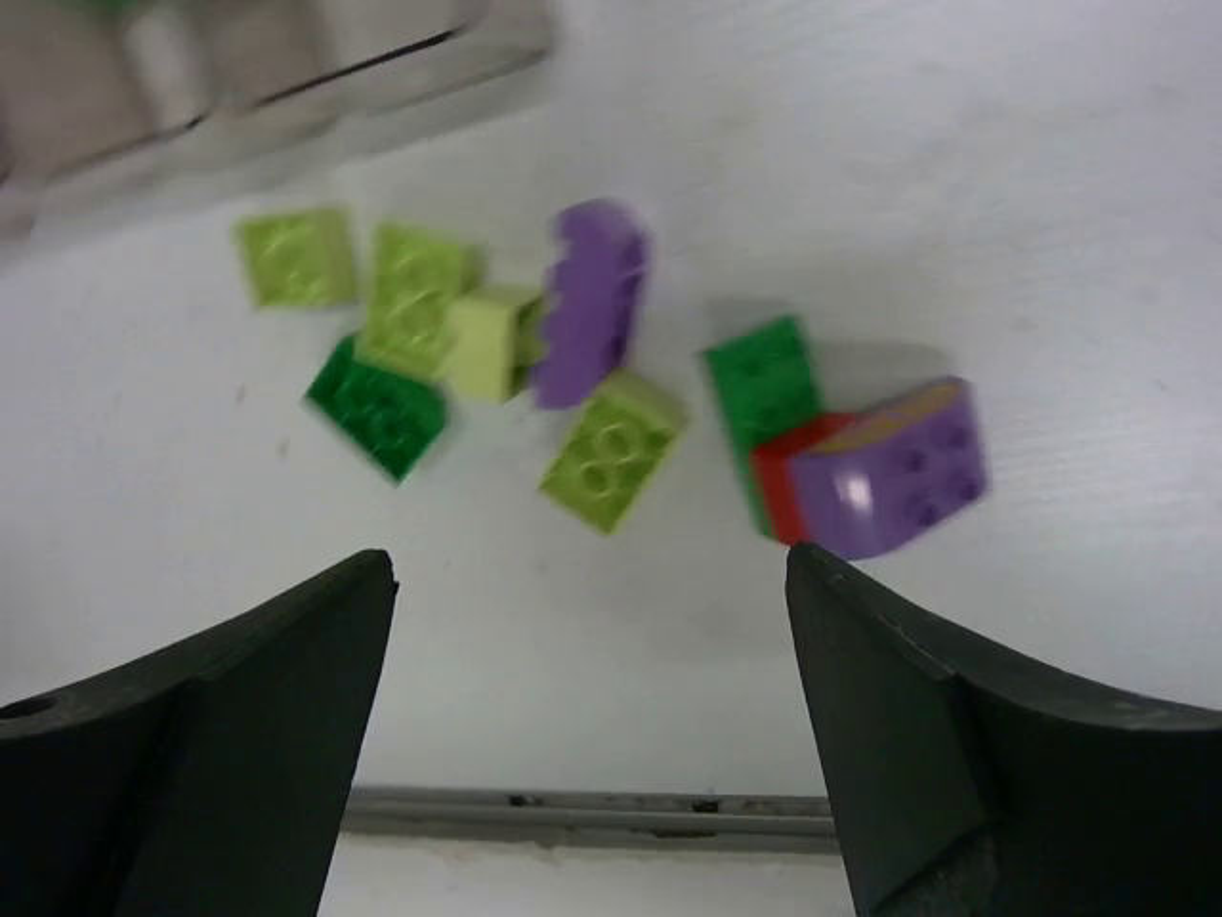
**Tell me how wide the yellow-green lego at column 631, row 425 is.**
approx. 1.2 inches

**how far between the dark green lego at column 392, row 415 and the purple lego at column 600, row 276**
approx. 3.8 inches

**Measure longest side of the yellow-green lego at column 631, row 425.**
approx. 2.0 inches

